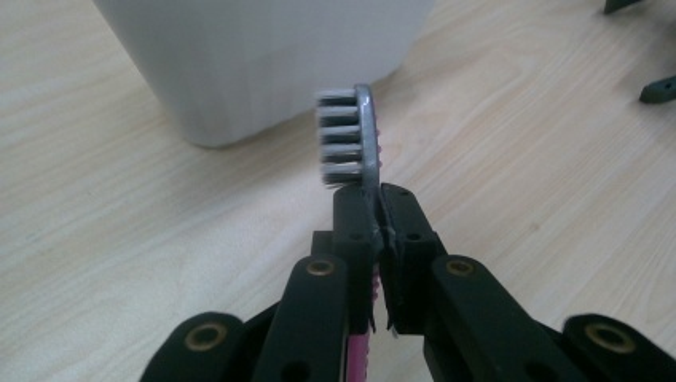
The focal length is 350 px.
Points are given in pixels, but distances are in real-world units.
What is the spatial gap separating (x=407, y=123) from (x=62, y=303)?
0.653 feet

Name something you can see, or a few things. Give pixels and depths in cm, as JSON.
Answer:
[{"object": "grey-and-white bristles", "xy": [341, 137], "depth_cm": 11.1}]

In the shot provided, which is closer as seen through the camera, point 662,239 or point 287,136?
point 287,136

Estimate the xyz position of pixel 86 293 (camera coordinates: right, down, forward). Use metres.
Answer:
(-0.113, 0.047, 0.155)

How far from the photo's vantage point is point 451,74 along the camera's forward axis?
0.23 meters

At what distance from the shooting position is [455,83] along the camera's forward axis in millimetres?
230

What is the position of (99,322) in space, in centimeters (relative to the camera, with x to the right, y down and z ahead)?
(-10.6, 5.9, 15.3)

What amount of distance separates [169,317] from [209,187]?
65 millimetres

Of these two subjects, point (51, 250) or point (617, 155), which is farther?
point (617, 155)

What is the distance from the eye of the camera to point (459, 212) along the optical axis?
0.20m

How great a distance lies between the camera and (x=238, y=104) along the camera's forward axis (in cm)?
15.3

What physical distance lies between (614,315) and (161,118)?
0.28m

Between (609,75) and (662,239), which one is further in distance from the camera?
(609,75)

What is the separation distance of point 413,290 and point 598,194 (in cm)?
21.1

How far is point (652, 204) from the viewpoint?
230 mm

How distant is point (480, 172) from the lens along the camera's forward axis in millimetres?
212

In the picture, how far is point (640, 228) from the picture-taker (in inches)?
8.74

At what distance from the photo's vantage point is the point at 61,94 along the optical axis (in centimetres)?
18.0
